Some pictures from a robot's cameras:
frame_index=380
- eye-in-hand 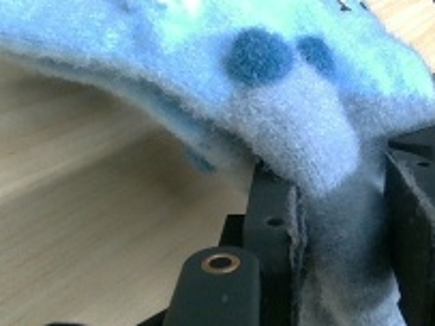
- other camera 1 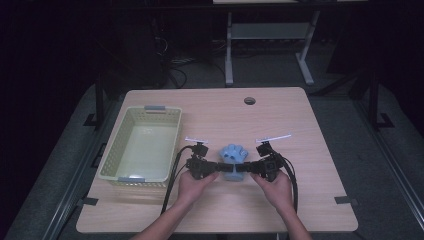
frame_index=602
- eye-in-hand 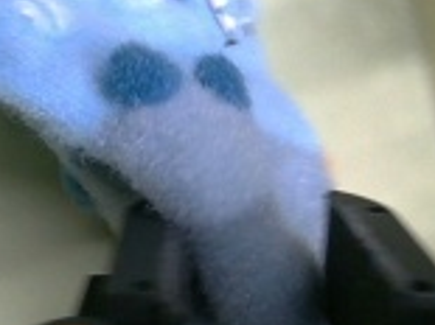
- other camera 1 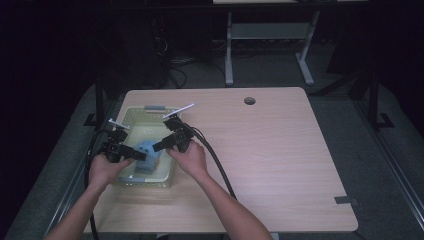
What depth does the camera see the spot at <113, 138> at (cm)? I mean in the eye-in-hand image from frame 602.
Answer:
8.5
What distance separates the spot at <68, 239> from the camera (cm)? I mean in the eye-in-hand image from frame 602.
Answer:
14.0
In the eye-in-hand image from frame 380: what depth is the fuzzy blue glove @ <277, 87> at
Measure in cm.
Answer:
8.5
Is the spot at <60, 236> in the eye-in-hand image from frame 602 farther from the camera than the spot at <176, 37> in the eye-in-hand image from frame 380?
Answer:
yes
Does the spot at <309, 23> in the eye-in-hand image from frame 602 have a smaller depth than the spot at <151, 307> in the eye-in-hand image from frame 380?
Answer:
no
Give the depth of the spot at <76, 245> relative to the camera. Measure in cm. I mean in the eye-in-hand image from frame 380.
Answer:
13.0
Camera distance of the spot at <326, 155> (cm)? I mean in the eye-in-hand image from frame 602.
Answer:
17.2
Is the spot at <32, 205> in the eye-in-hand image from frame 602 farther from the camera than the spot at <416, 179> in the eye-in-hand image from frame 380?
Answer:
yes
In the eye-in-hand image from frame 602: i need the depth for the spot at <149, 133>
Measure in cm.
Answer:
8.5
